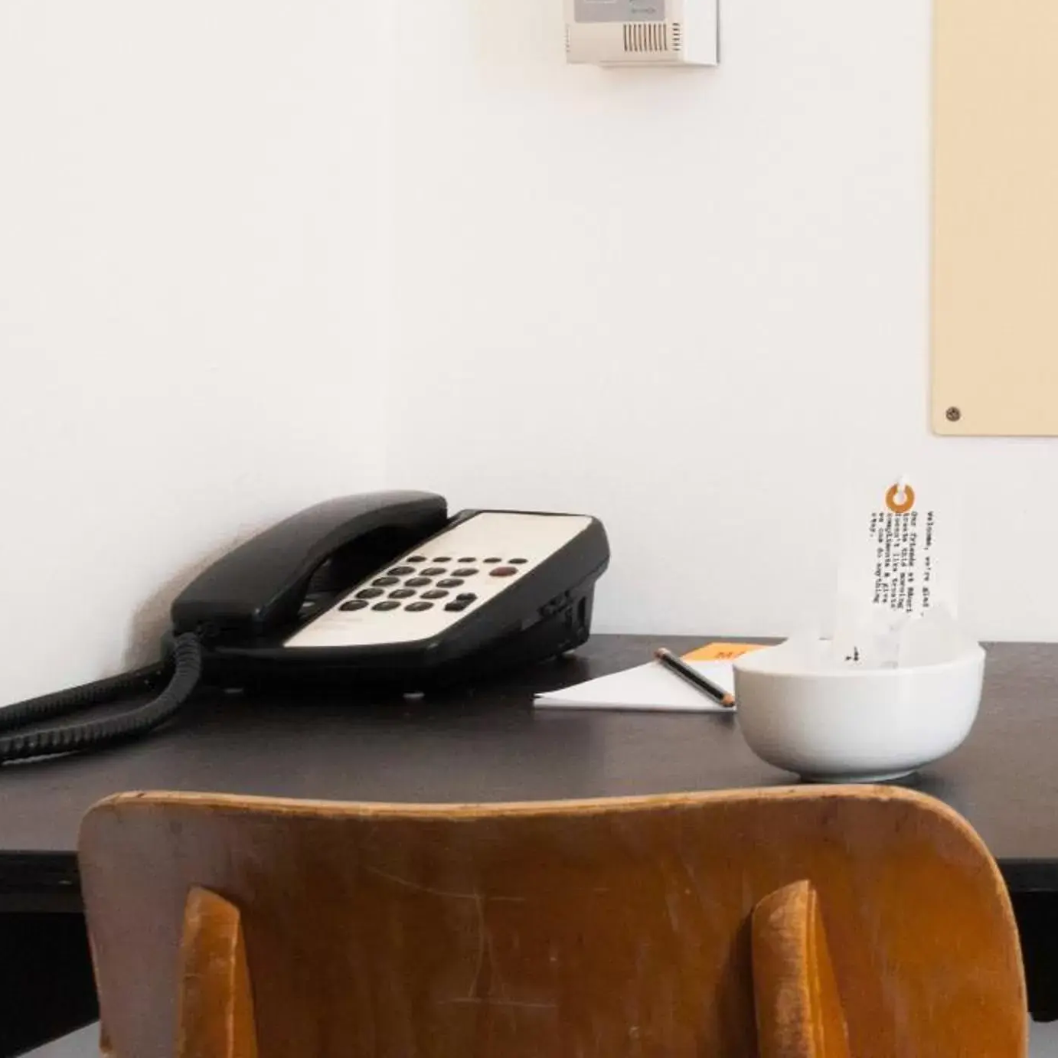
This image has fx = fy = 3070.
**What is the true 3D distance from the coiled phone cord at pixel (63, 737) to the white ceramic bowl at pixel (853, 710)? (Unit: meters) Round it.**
The distance of the coiled phone cord at pixel (63, 737) from the white ceramic bowl at pixel (853, 710) is about 0.4 metres.

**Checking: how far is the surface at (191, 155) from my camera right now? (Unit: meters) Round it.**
The depth of the surface at (191, 155) is 1.9 metres.

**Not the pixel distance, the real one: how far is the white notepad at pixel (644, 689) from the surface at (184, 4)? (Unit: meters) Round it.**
Going straight from the white notepad at pixel (644, 689) to the surface at (184, 4) covers 0.5 metres.

